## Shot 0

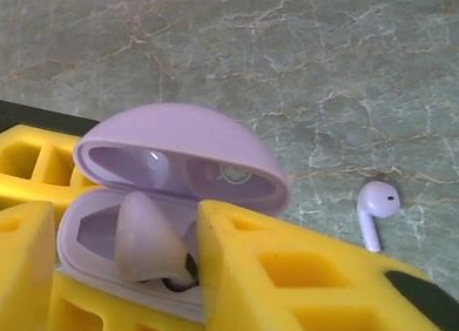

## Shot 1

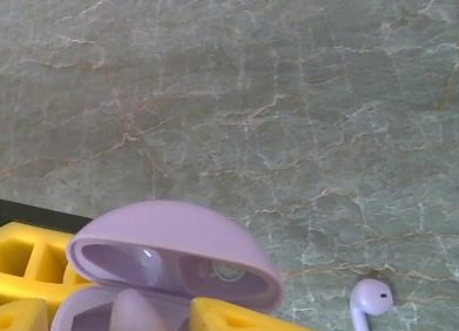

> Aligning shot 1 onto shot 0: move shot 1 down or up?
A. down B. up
B.
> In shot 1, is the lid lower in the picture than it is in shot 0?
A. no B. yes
B.
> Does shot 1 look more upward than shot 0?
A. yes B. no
A.
